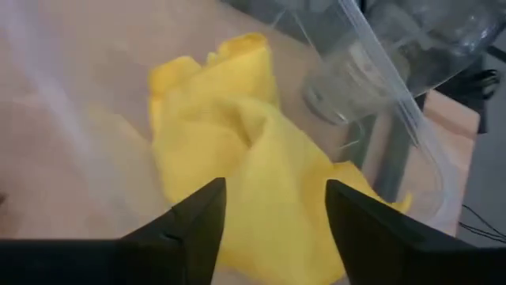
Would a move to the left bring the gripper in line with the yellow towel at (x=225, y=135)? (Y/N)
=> Y
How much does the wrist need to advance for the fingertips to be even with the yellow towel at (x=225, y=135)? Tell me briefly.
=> To be level with the yellow towel at (x=225, y=135), the gripper must still advance 10 cm.
